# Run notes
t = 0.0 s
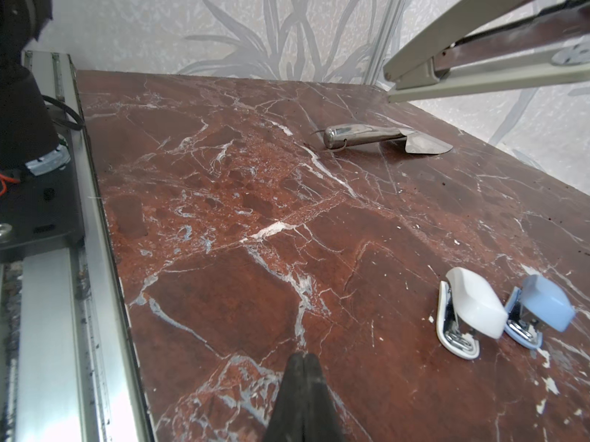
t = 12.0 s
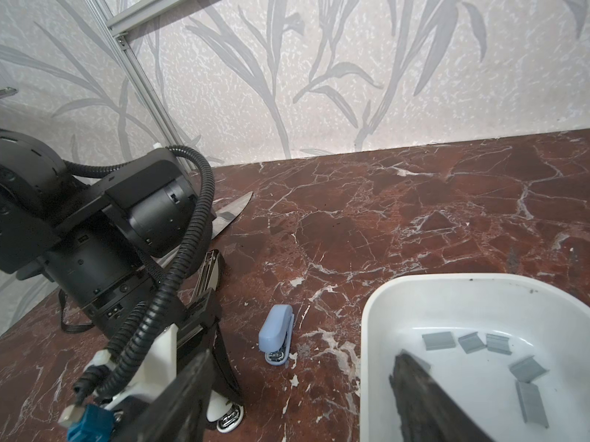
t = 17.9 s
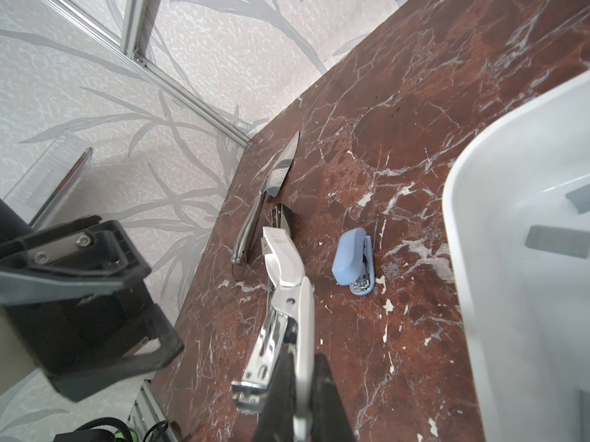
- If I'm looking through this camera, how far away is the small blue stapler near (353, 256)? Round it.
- 0.23 meters
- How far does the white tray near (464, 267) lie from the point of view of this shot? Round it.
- 0.13 meters
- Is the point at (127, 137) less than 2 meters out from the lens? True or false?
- True
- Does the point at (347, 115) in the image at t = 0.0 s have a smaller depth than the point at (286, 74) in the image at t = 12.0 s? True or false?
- True
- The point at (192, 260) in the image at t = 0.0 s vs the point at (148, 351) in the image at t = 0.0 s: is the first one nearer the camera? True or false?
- False
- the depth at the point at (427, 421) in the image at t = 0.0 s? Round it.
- 0.14 meters
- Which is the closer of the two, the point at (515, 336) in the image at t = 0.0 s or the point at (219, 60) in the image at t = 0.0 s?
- The point at (515, 336) in the image at t = 0.0 s
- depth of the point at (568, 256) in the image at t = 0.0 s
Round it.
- 0.29 meters
